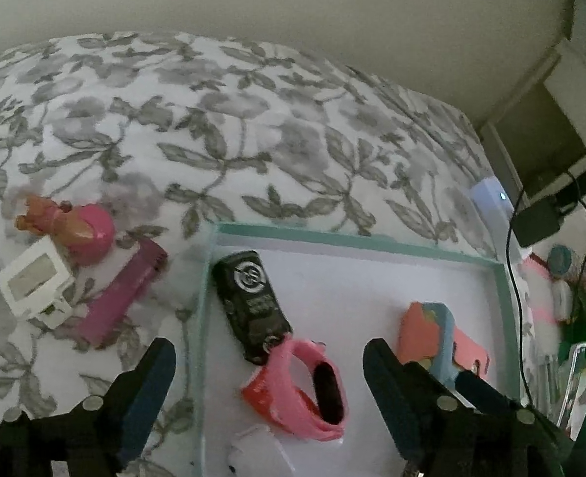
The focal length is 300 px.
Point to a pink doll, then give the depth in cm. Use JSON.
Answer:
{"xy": [83, 231], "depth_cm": 14.8}

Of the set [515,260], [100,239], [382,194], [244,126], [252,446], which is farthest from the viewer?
[515,260]

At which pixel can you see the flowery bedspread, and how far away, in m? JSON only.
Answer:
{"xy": [181, 123], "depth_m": 0.238}

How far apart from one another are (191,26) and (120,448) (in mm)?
455

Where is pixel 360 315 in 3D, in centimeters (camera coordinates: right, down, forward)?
(5.1, 5.6, 21.5)

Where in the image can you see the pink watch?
(308,388)

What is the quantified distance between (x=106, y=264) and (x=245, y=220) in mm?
106

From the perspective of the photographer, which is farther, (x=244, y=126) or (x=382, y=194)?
(x=382, y=194)

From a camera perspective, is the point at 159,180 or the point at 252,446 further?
the point at 159,180

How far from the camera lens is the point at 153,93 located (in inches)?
9.94

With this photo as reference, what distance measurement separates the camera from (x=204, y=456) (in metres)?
0.140

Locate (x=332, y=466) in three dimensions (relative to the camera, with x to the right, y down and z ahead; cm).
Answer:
(3.0, 15.2, 15.9)

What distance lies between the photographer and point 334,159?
0.905 ft

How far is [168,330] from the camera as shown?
0.172 m

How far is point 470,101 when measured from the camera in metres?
0.460

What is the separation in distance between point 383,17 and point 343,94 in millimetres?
169

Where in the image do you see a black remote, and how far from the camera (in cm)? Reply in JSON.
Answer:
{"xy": [252, 302], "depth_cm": 16.6}

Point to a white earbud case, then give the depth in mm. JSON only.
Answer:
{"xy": [269, 474], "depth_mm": 115}

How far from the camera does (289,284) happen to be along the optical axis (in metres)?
0.207

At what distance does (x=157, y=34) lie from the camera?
305 millimetres

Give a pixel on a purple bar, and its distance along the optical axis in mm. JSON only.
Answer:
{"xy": [124, 302], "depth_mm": 163}

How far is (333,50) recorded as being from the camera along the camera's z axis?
391 mm

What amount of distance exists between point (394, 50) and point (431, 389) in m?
0.478
